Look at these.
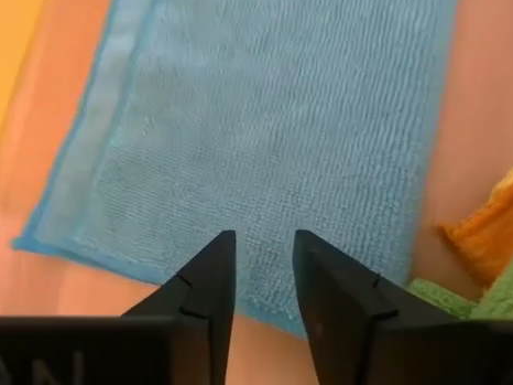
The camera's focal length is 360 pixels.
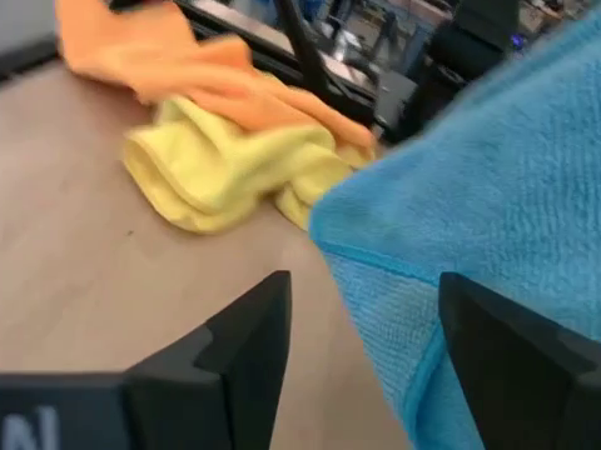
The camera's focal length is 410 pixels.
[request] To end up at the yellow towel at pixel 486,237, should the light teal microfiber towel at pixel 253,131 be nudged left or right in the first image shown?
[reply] right
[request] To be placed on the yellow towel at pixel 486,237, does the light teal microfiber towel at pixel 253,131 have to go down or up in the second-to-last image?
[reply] down
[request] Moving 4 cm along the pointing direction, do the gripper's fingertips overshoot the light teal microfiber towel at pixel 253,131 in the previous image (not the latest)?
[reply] no
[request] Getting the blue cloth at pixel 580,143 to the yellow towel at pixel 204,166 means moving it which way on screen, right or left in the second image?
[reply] left
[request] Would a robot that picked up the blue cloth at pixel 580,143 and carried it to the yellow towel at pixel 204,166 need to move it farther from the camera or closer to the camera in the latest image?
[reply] farther
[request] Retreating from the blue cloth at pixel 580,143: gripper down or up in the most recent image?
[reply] down
